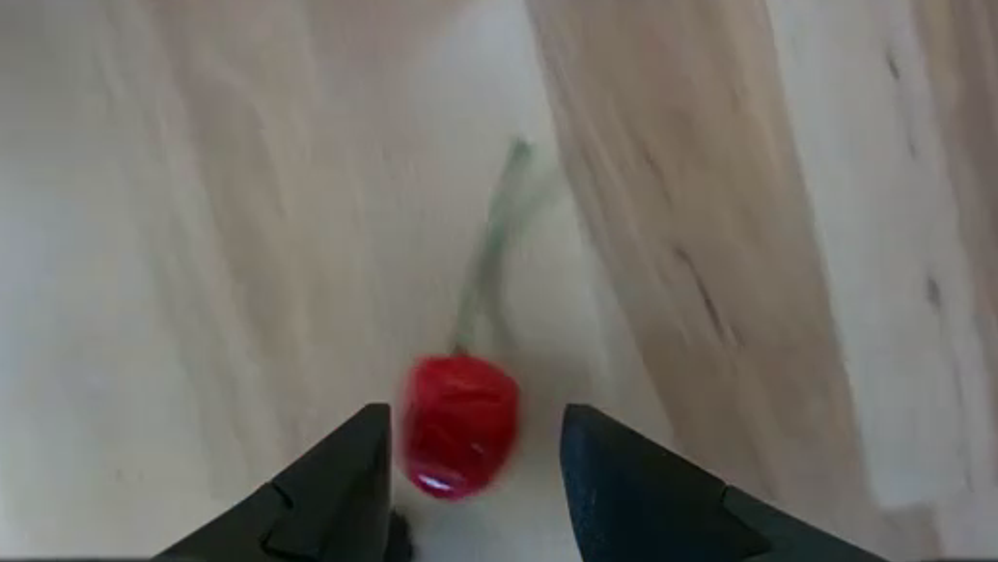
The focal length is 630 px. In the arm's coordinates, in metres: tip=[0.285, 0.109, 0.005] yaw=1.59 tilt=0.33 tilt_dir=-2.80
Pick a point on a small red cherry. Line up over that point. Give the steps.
Small red cherry: pixel (458, 423)
Spot straight below the gripper: (490, 427)
Offset right in the image ≈ -0.006 m
Offset up in the image ≈ 0.001 m
Image right, in the arm's axes = (cos(yaw), sin(yaw)) = (cos(1.59), sin(1.59)) = (-0.019, 1.000)
Image up, in the arm's axes = (-sin(yaw), cos(yaw)) = (-1.000, -0.019)
Move = offset right · image right + offset up · image up = -0.006 · (-0.019, 1.000) + 0.001 · (-1.000, -0.019) = (-0.001, -0.006) m
Target = tip + move = (0.285, 0.109) + (-0.001, -0.006) = (0.284, 0.103) m
Distance to move = √((-0.001)² + (-0.006)²) = 0.006 m
Lined up already (within 0.02 m)? 0.006 < 0.02, so yes
